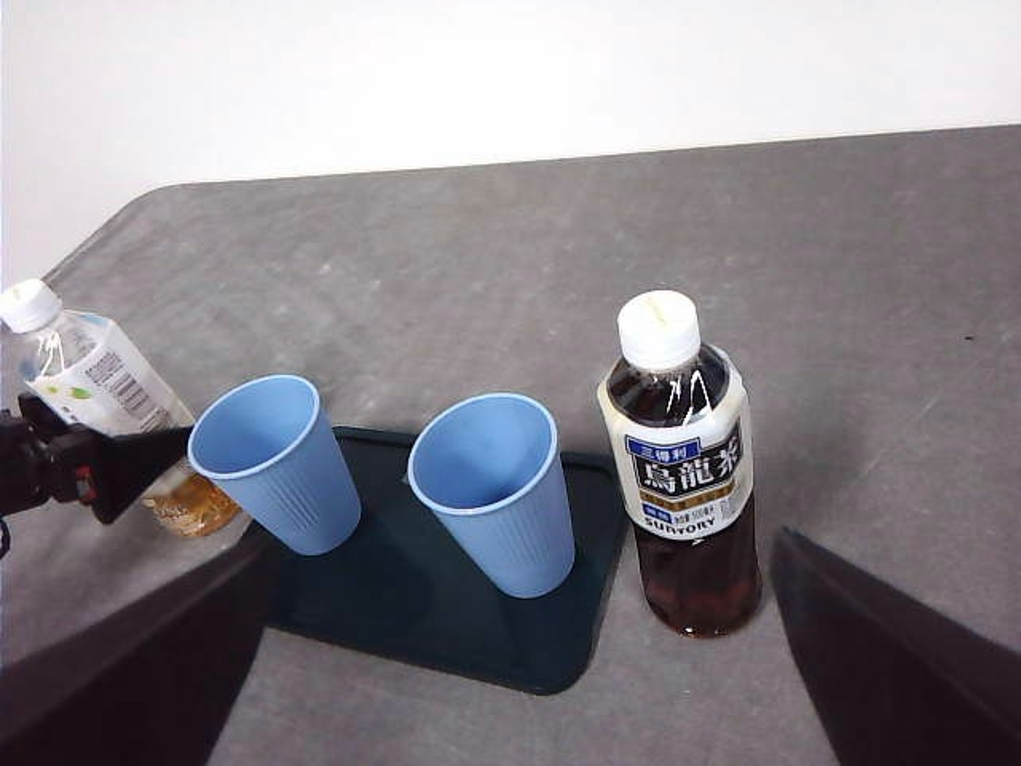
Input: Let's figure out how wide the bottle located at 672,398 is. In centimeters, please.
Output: 5.7cm
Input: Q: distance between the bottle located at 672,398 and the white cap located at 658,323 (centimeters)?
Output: 3.1cm
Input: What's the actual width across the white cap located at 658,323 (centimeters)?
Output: 3.0cm
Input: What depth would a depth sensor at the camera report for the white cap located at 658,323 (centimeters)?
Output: 27.7cm
